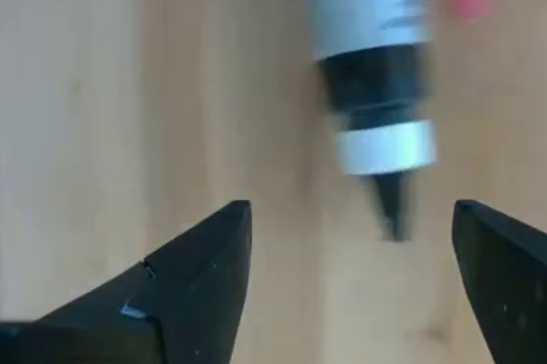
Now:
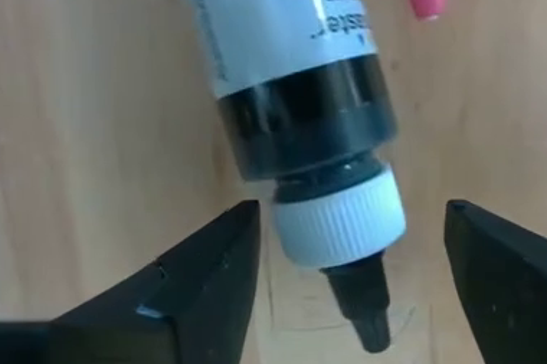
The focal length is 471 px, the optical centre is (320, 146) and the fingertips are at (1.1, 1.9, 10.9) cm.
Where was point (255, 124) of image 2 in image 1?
[339, 76]
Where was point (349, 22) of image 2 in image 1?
[406, 21]
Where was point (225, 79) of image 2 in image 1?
[330, 52]
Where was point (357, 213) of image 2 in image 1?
[396, 142]
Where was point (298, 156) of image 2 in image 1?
[364, 99]
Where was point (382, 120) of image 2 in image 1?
[419, 84]
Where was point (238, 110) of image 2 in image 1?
[330, 67]
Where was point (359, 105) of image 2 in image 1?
[405, 74]
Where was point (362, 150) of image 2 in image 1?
[403, 102]
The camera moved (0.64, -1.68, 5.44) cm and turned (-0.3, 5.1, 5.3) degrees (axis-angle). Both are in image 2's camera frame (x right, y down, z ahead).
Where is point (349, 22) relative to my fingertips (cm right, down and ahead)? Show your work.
Match in image 1: (406, 21)
Lens distortion: small
Without the rotation = (406, 21) rotated by (0.3, -5.1, -5.3) degrees = (352, 14)
Parallax in y = 14 − 22 = -8 px, too small to triangulate
Depth by eye ≈ 9.0 cm
Right of the camera = (x − centre x) × depth ÷ focal length = (349 − 320) × 9.0 ÷ 471 = 0.6 cm
Down from the camera = (y − centre y) × depth ÷ focal length = (22 − 146) × 9.0 ÷ 471 = -2.4 cm
Offset = (right, down, depth) − fingertips = (0.6, -2.4, 9.0) − (1.1, 1.9, 10.9) = (-0.5, -4.3, -1.9) cm
Between the fingers? no
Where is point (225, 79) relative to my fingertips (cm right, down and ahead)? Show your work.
Match in image 1: (330, 52)
Lens distortion: small
Without the rotation = (330, 52) rotated by (0.3, -5.1, -5.3) degrees = (279, 51)
Parallax in x = 279 − 225 = 54 px
Pixels from centre = 279 − 320 = -41 px
Depth = (focal length × move right − pixels from centre × move ahead) ÷ parallax = (471 × 0.64 − (-41) × 5.44) ÷ 54 = (301.44 − (-223.04)) ÷ 54 = 524.48 ÷ 54 = 9.7 cm
Right of the camera = (x − centre x) × depth ÷ focal length = (225 − 320) × 9.7 ÷ 471 = -2.0 cm
Down from the camera = (y − centre y) × depth ÷ focal length = (79 − 146) × 9.7 ÷ 471 = -1.4 cm
Offset = (right, down, depth) − fingertips = (-2.0, -1.4, 9.7) − (1.1, 1.9, 10.9) = (-3.1, -3.3, -1.2) cm
Between the fingers? no
